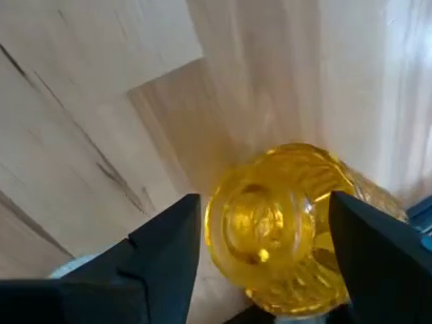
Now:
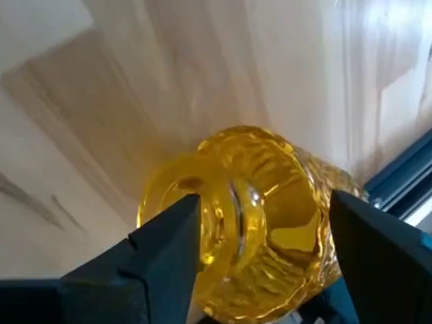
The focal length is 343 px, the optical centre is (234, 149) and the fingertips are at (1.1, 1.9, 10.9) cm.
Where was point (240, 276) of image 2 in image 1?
[292, 271]
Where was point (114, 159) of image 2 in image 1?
[194, 162]
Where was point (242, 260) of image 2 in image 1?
[295, 257]
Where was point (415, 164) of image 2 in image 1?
out of view
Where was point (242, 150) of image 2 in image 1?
[298, 164]
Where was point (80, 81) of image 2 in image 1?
[183, 99]
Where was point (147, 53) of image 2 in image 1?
[237, 80]
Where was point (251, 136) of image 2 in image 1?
[306, 152]
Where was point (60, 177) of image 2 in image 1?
[152, 172]
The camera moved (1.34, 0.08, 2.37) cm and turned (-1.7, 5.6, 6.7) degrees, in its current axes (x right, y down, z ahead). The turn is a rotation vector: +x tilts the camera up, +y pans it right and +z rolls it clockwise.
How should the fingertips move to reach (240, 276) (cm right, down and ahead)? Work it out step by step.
Same point in image 1: (292, 271)
Lens distortion: small
Without the rotation = (292, 271) rotated by (1.7, -5.6, -6.7) degrees = (271, 253)
Parallax in x = 271 - 240 = 31 px
Pixels from centre = 271 - 234 = 37 px
Depth = (focal length · move right - pixels from centre · move ahead) / parallax = (343 · 1.34 - 37 · 2.37) / 31 = (459.62 - 87.69) / 31 = 371.93 / 31 = 12.0 cm
Right of the camera = (x - centre x) · depth / focal length = (240 - 234) · 12.0 / 343 = 0.2 cm
Down from the camera = (y - centre y) · depth / focal length = (276 - 149) · 12.0 / 343 = 4.4 cm
From the fingertips = (right, down, depth) - fingertips = (0.2, 4.4, 12.0) - (1.1, 1.9, 10.9) = (-0.9, 2.5, 1.1) cm
Between the fingers? no
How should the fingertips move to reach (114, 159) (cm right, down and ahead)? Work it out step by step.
Same point in image 1: (194, 162)
Lens distortion: small
Without the rotation = (194, 162) rotated by (1.7, -5.6, -6.7) degrees = (161, 159)
Parallax in x = 161 - 114 = 47 px
Pixels from centre = 161 - 234 = -73 px
Depth = (focal length · move right - pixels from centre · move ahead) / parallax = (343 · 1.34 - (-73) · 2.37) / 47 = (459.62 - (-173.01)) / 47 = 632.63 / 47 = 13.5 cm
Right of the camera = (x - centre x) · depth / focal length = (114 - 234) · 13.5 / 343 = -4.7 cm
Down from the camera = (y - centre y) · depth / focal length = (159 - 149) · 13.5 / 343 = 0.4 cm
From the fingertips = (right, down, depth) - fingertips = (-4.7, 0.4, 13.5) - (1.1, 1.9, 10.9) = (-5.8, -1.5, 2.6) cm
Between the fingers? no
